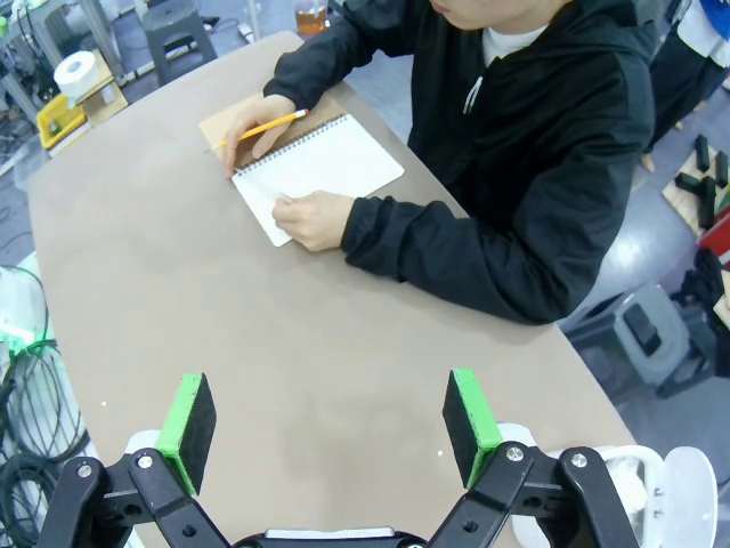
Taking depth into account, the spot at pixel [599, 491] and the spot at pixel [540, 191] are 42.0 cm apart.
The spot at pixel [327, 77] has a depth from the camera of 60.1 cm.
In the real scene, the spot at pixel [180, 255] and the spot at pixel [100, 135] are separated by 33.5 cm, point to point.
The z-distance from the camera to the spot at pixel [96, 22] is 145.8 cm.
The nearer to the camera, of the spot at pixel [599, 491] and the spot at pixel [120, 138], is the spot at pixel [599, 491].
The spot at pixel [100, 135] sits 61.0 cm from the camera.
